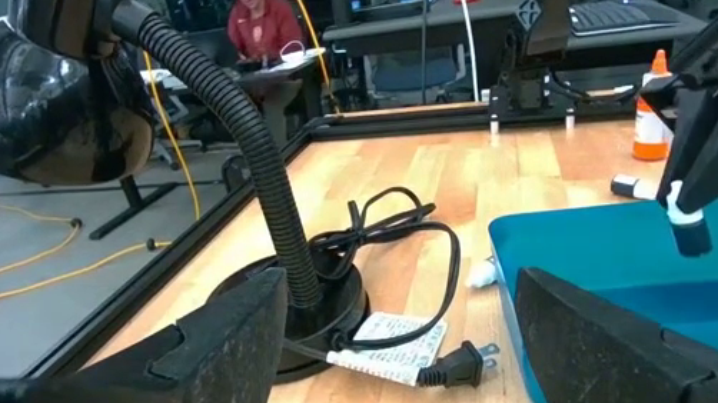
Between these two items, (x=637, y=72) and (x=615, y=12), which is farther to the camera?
(x=615, y=12)

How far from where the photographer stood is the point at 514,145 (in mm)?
643

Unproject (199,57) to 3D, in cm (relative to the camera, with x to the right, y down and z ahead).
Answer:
(-9.0, -8.1, 26.3)

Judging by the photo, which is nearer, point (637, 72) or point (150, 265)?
point (150, 265)

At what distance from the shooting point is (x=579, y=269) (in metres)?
0.335

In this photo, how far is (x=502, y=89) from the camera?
759mm

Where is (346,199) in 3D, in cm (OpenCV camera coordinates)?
(-1.5, -0.3, 57.2)

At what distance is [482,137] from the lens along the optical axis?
694 millimetres

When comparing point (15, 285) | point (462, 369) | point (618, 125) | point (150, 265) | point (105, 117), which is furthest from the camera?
point (15, 285)

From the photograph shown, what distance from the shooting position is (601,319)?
77 mm

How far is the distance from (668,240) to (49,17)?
41.9 cm

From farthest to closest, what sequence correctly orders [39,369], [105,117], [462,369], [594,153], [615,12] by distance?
[615,12]
[594,153]
[39,369]
[105,117]
[462,369]

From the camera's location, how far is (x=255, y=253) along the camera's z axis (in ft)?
1.593

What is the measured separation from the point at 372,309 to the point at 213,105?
0.197m

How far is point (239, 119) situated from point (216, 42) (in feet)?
8.425

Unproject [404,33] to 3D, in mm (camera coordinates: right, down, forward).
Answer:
(102, -381, 1051)

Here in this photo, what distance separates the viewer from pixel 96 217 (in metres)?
3.175

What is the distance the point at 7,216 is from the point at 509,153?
405.6 centimetres

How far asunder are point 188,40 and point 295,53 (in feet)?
7.369

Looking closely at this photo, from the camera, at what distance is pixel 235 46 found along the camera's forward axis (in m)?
2.565

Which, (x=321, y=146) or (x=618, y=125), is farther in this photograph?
(x=321, y=146)

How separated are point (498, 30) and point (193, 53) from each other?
865 millimetres

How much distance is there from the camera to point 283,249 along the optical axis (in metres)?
0.299
